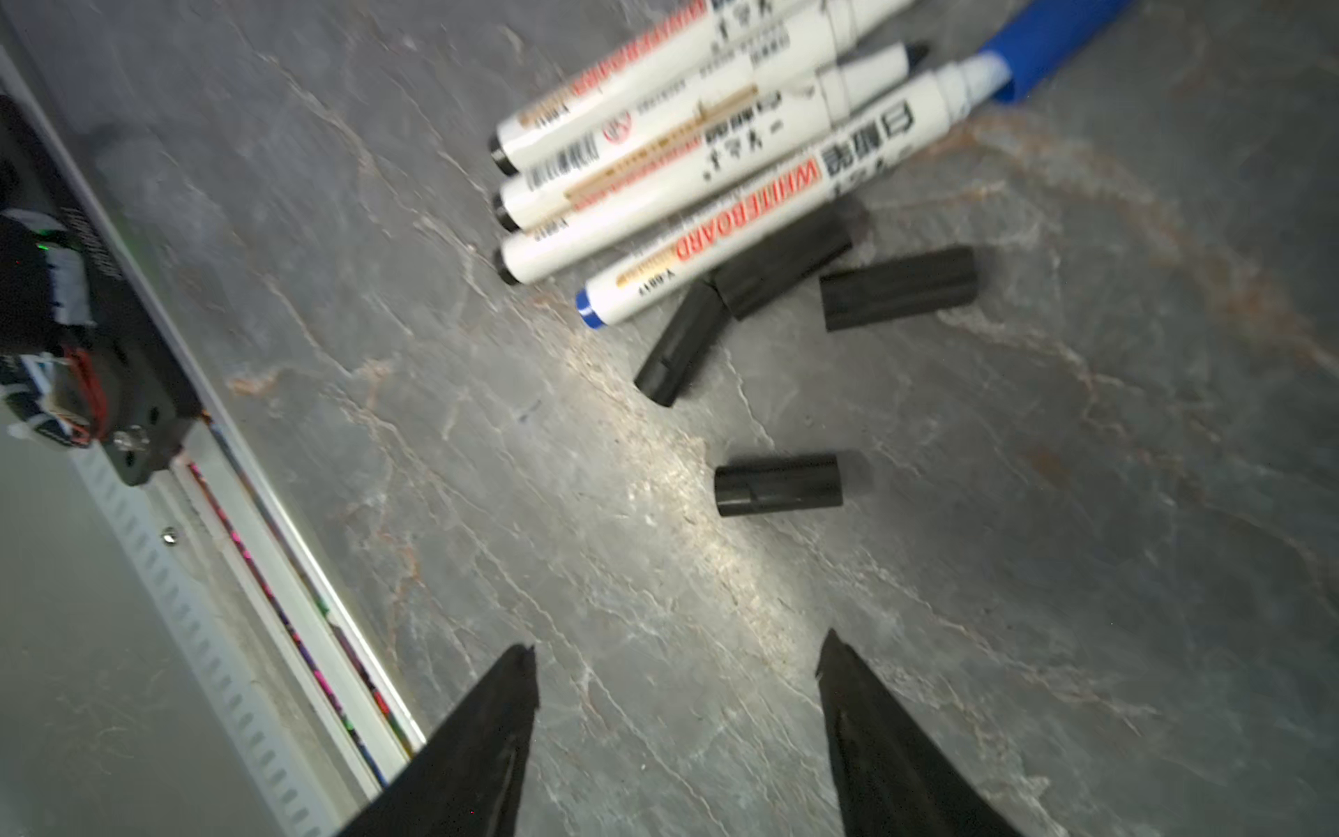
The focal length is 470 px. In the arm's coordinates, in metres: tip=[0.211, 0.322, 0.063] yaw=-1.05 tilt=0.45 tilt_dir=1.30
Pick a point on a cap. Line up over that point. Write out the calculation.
Cap: at (760, 486)
Where the gripper would land: (730, 548)
Offset right in the picture ≈ 0.010 m
Offset up in the picture ≈ 0.023 m
Picture right, in the arm's axes = (cos(yaw), sin(yaw)) = (cos(-1.05), sin(-1.05)) = (0.498, -0.867)
Picture up, in the arm's axes = (-sin(yaw), cos(yaw)) = (0.867, 0.498)
Move = offset right × picture right + offset up × picture up = 0.010 × (0.498, -0.867) + 0.023 × (0.867, 0.498) = (0.025, 0.003) m
Goal = tip + move = (0.211, 0.322) + (0.025, 0.003) = (0.236, 0.325) m
Length of the move = √(0.025² + 0.003²) = 0.025 m
Already lined up (within 0.02 m)? 0.025 ≥ 0.02, so no
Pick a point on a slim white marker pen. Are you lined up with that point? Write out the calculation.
Slim white marker pen: at (820, 30)
Where the gripper would land: (730, 548)
Offset right in the picture ≈ 0.021 m
Offset up in the picture ≈ 0.129 m
Picture right, in the arm's axes = (cos(yaw), sin(yaw)) = (cos(-1.05), sin(-1.05)) = (0.498, -0.867)
Picture up, in the arm's axes = (-sin(yaw), cos(yaw)) = (0.867, 0.498)
Move = offset right × picture right + offset up × picture up = 0.021 × (0.498, -0.867) + 0.129 × (0.867, 0.498) = (0.122, 0.046) m
Goal = tip + move = (0.211, 0.322) + (0.122, 0.046) = (0.333, 0.368) m
Length of the move = √(0.122² + 0.046²) = 0.130 m
Lined up (within 0.02 m)? 0.130 ≥ 0.02, so no
